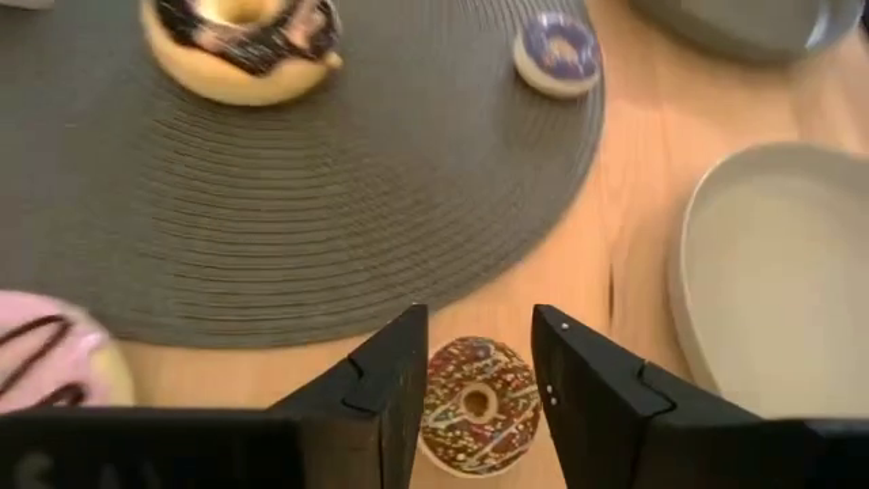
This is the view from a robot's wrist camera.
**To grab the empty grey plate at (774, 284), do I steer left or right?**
right

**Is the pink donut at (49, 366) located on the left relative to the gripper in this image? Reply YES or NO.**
YES

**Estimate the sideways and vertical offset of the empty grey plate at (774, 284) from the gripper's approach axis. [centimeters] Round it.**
16 right, then 4 down

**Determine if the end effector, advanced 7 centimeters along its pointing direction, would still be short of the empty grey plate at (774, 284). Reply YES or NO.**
YES

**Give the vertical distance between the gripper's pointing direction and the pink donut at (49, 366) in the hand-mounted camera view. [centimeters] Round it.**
2 down

